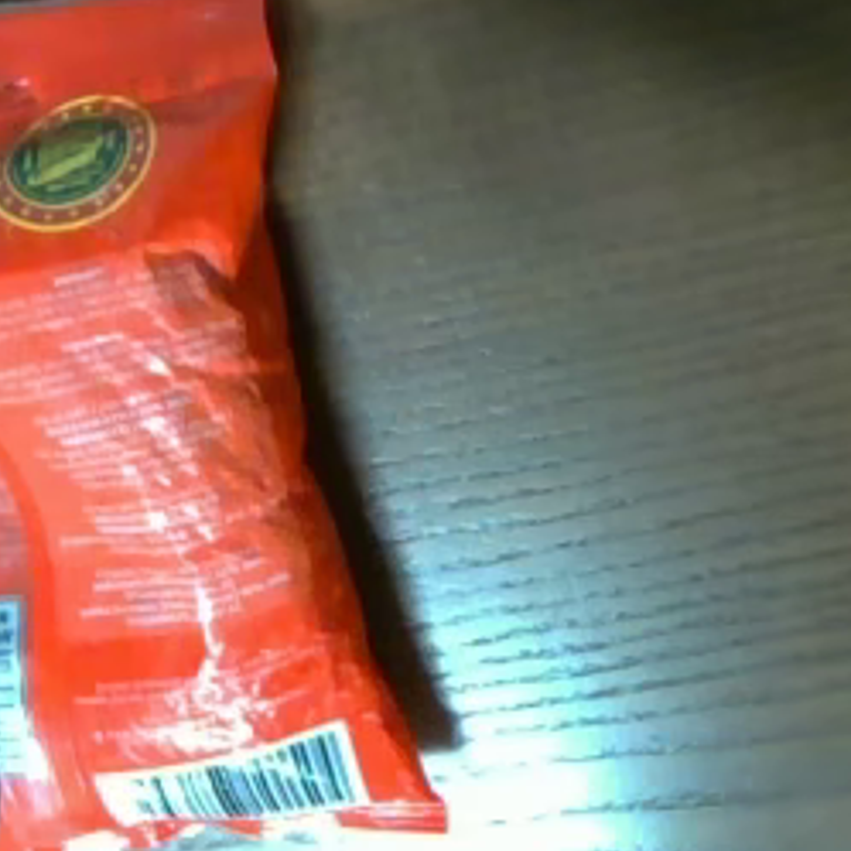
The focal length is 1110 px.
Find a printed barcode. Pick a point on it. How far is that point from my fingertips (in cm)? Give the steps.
Where the fingertips would meet: pixel (520, 764), depth ≈ 9.5 cm
Printed barcode: pixel (295, 777), depth ≈ 19.3 cm
Forward = object depth - fingertip depth = 19.3 - 9.5 = 9.8 cm
Right of the fingertips ≈ -3.9 cm
Down from the fingertips ≈ 3.8 cm
Total distance = √(forward² + right² + down²) = √(9.8² + (-3.9)² + 3.8²) = 11.2 cm
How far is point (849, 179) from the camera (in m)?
0.202
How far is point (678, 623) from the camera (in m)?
0.214
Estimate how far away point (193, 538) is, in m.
0.182
